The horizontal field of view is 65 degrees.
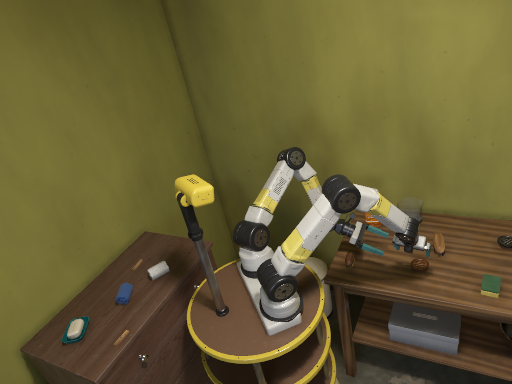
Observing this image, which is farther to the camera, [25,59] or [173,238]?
[173,238]

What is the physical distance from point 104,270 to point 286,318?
98.9cm

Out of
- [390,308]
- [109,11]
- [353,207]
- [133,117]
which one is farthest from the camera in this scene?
[390,308]

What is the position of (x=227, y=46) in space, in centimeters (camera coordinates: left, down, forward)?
(15.4, -78.5, 216.8)

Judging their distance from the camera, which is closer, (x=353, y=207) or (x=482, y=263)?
(x=353, y=207)

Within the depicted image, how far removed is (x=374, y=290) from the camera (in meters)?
1.78

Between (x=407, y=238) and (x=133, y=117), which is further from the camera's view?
(x=133, y=117)

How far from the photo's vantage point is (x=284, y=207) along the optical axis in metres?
2.61

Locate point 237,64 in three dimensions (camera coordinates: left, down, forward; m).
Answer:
(0.101, -0.698, 2.200)

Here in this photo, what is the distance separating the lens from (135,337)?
1.57 m

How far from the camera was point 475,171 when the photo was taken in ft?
6.36

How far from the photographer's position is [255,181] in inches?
102.39

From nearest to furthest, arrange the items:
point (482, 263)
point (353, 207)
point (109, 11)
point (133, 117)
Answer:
point (353, 207)
point (482, 263)
point (109, 11)
point (133, 117)

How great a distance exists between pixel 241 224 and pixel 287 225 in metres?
1.01

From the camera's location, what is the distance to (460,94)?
178.4 centimetres

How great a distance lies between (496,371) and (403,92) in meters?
1.34

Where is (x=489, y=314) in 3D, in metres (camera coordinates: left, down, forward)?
(-0.917, 0.481, 1.578)

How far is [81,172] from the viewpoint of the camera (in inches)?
72.05

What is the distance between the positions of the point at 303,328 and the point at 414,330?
76.2cm

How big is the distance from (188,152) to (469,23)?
5.284ft

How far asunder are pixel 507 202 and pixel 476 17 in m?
0.89

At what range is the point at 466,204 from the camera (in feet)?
6.72

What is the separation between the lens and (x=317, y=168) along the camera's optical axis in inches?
91.86
